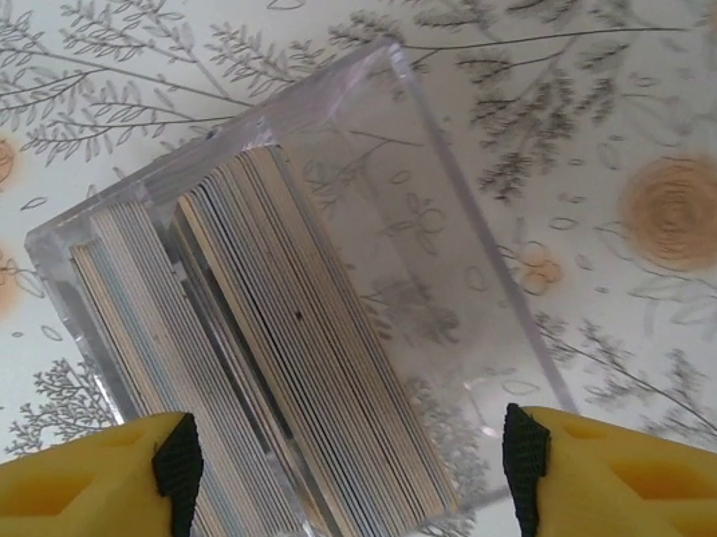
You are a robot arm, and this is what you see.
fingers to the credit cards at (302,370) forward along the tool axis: 1.4 centimeters
